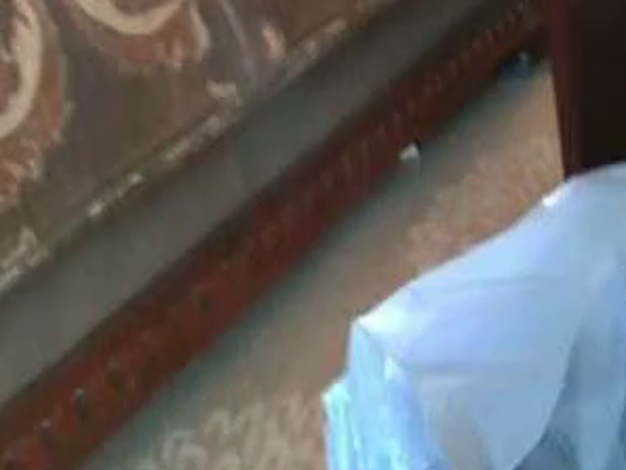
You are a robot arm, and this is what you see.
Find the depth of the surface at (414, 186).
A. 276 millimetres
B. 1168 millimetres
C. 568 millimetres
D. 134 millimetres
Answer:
B
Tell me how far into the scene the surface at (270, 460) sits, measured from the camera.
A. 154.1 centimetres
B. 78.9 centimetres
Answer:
B
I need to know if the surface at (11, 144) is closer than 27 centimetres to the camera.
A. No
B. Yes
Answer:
A
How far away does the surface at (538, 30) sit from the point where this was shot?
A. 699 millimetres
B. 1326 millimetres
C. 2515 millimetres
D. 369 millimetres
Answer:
B
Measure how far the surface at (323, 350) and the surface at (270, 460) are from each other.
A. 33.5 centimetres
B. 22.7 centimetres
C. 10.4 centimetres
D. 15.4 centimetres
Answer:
D
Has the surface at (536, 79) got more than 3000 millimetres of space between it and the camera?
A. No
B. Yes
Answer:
A
